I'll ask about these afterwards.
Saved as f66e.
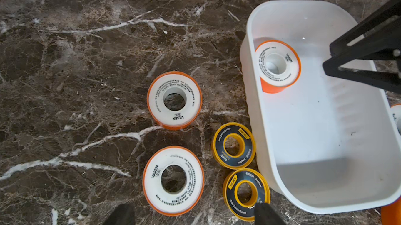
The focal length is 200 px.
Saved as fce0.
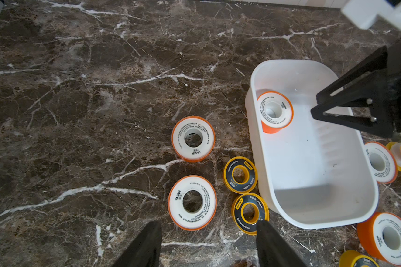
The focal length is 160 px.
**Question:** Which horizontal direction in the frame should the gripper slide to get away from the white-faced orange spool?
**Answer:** Left

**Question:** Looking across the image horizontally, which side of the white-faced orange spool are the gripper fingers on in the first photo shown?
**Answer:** Left

